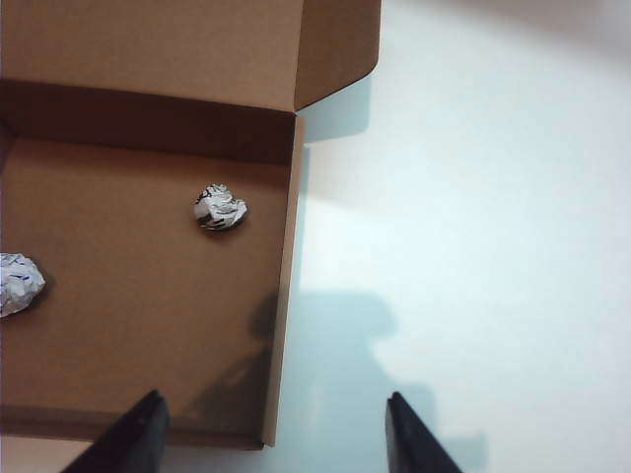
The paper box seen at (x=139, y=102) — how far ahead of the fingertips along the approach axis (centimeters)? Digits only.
21.2
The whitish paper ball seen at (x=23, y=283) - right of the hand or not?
No
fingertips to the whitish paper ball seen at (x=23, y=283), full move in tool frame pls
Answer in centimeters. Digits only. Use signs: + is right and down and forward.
(-16.6, 7.8, 14.1)
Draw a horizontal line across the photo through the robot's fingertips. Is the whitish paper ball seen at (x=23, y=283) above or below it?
Above
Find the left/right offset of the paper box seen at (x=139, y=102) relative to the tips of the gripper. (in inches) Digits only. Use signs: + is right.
-4.2
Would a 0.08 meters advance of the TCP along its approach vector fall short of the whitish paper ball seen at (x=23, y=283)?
Yes
